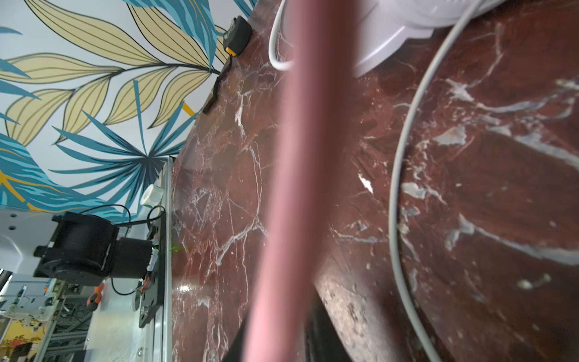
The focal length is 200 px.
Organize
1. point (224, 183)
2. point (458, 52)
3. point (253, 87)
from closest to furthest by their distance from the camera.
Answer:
point (458, 52) < point (224, 183) < point (253, 87)

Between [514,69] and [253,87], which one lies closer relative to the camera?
[514,69]

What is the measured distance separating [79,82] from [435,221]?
66.7cm

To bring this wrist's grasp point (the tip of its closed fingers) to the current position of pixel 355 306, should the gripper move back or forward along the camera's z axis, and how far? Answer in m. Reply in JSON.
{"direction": "forward", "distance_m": 0.023}

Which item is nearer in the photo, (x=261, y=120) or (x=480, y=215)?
(x=480, y=215)

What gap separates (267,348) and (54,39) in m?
0.635

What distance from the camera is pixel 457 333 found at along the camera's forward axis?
85 millimetres

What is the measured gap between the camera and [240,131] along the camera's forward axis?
0.994ft

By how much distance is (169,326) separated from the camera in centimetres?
27.9

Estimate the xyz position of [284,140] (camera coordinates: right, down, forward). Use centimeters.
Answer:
(0.1, -3.6, 21.5)

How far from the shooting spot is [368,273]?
117 mm

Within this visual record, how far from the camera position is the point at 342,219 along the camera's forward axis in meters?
0.139

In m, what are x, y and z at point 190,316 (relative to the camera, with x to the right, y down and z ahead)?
(-0.114, 0.158, 0.246)

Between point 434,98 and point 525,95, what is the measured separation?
3.5cm

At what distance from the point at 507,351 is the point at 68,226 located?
457 millimetres

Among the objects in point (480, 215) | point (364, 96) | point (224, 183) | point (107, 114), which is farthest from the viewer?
point (107, 114)

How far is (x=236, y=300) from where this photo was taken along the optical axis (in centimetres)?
19.3

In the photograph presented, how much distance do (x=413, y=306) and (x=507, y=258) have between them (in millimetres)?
42

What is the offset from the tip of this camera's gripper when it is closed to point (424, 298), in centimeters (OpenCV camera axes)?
(6.7, 0.3, 0.1)

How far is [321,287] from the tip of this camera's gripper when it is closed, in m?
0.052

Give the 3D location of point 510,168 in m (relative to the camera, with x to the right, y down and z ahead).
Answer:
(0.098, -0.003, 0.088)

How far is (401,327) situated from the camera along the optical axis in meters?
0.099

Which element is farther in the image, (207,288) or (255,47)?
(255,47)

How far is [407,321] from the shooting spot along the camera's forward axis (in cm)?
9.8

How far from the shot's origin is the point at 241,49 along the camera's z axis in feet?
1.322

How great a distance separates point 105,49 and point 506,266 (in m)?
0.661

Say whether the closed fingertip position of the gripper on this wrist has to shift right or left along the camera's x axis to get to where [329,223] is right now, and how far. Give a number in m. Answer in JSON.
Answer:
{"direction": "right", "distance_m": 0.033}
